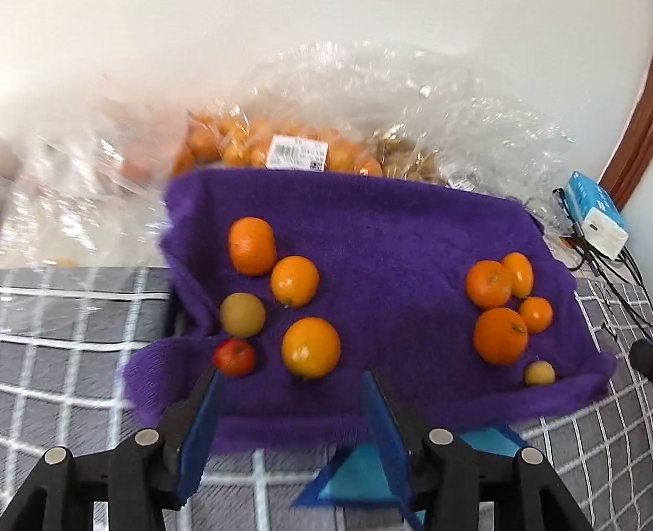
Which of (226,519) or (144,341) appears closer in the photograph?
(226,519)

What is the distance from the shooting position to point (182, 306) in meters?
0.175

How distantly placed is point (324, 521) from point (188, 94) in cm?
43.4

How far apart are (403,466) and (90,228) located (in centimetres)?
26.1

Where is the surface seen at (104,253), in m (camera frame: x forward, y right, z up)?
(0.204, -0.168, 0.013)

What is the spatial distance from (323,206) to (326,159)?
6.2 centimetres

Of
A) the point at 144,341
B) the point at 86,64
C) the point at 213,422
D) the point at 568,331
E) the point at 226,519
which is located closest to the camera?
the point at 213,422

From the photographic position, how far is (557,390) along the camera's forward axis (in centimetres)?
16.8

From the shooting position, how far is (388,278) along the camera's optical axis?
245mm

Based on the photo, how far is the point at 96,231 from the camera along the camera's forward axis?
0.206 m

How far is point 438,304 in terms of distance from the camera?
236 mm

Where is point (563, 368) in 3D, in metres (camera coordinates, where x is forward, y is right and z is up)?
(0.214, 0.209, -0.082)

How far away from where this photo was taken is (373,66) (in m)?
0.297

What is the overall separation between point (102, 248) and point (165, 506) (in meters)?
0.215

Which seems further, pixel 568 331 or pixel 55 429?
pixel 568 331

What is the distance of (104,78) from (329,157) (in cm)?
30.7

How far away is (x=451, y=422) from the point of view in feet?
0.492

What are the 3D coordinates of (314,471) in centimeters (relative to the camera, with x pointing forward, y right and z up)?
(15.1, -0.4, -11.2)

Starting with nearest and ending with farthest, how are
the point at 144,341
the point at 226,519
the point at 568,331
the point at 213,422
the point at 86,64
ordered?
the point at 213,422, the point at 226,519, the point at 144,341, the point at 568,331, the point at 86,64

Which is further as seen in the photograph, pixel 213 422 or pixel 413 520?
pixel 413 520

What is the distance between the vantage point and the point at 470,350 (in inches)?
8.46

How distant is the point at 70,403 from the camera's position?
0.459 feet

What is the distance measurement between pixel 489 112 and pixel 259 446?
40.5 cm
